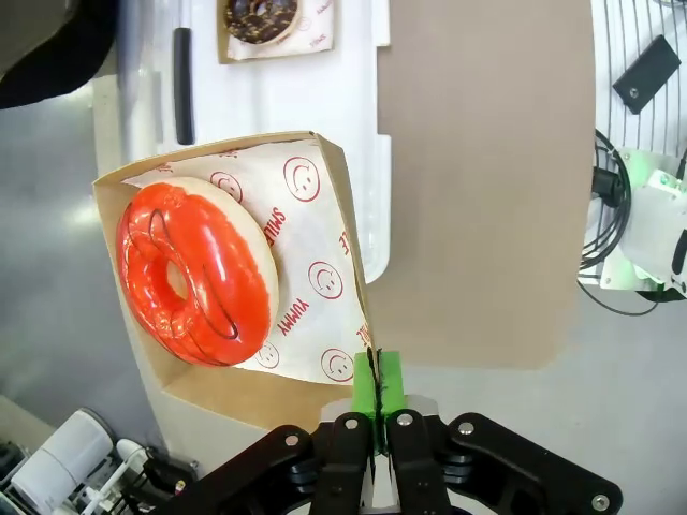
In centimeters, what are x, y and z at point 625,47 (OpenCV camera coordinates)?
(50.2, -37.8, 46.3)

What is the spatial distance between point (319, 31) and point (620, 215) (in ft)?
1.555

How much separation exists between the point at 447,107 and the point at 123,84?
1.300ft

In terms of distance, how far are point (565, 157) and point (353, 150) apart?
0.260 meters

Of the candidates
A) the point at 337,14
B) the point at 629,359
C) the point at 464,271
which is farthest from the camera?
the point at 629,359

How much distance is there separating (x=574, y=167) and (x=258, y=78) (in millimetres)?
391

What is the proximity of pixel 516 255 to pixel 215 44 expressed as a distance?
444 mm

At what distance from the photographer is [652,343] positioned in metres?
0.593

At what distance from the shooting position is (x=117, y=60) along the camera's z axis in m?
0.398

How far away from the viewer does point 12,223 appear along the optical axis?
0.629 metres

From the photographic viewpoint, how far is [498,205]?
0.437 meters

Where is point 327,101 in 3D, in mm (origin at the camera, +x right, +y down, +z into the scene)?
(-9, -181, 405)

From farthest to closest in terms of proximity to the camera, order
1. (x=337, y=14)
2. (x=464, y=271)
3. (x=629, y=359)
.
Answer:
(x=629, y=359)
(x=464, y=271)
(x=337, y=14)

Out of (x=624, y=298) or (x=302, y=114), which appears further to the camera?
(x=624, y=298)

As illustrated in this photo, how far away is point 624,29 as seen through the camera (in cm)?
45.1

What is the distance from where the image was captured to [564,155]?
0.406 m

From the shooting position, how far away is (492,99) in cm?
39.8

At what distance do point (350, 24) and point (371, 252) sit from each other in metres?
0.267

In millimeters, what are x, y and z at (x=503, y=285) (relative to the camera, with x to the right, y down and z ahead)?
(215, 26, 468)

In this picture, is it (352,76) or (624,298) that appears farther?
(624,298)

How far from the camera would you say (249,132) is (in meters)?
0.418

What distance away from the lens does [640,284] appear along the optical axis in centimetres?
49.6

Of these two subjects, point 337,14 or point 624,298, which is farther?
point 624,298
